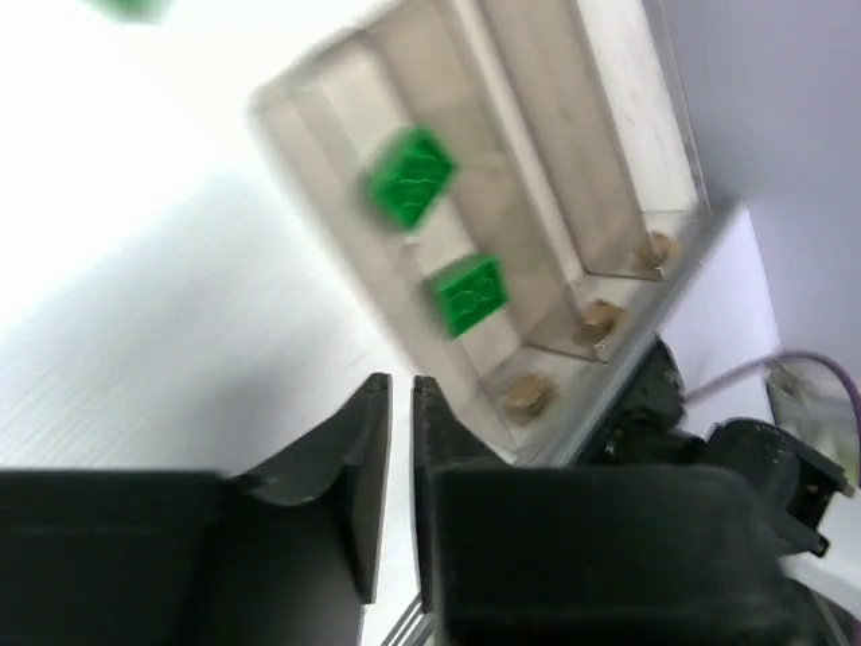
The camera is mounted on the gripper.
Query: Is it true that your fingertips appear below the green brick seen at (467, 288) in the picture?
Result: Yes.
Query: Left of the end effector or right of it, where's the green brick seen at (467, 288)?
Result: Right.
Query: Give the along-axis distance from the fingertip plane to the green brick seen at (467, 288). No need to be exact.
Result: 5 inches.
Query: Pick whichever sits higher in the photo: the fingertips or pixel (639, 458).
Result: The fingertips.
